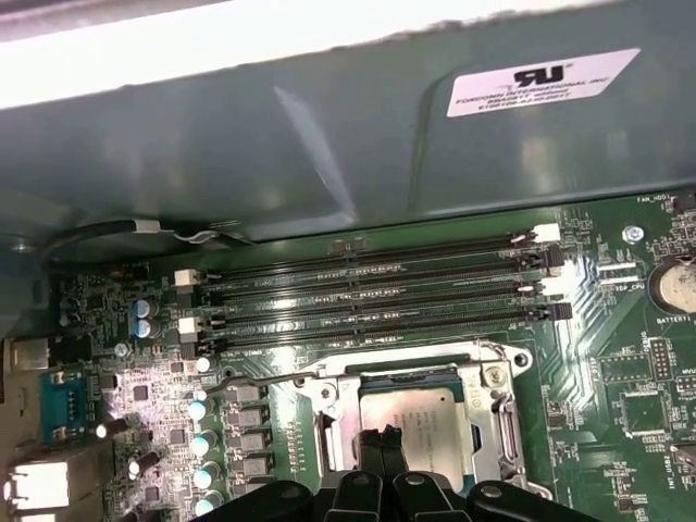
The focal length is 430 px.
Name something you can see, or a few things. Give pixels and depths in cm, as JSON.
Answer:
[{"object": "round silver battery", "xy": [676, 286], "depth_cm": 16.9}]

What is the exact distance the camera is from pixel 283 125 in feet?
0.279

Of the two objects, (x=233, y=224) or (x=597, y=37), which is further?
(x=233, y=224)

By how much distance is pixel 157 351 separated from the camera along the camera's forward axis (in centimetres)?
19.6

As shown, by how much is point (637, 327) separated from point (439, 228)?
9.0 centimetres

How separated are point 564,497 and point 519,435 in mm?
32

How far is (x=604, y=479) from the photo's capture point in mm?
171

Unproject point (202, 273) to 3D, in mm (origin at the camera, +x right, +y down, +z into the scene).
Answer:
(-61, 3, 184)

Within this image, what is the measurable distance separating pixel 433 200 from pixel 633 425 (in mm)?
122

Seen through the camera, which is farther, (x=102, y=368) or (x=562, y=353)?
(x=102, y=368)

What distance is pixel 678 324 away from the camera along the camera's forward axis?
0.173 metres

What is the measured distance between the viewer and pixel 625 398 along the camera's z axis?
0.173 metres

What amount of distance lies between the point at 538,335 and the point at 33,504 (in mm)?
213

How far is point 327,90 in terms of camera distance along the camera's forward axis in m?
0.073

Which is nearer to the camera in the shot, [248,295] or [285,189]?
[285,189]

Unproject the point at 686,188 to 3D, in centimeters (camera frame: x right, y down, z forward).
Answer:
(13.9, -3.2, 17.4)

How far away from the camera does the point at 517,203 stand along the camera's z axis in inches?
7.03

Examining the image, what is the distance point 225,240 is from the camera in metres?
0.195
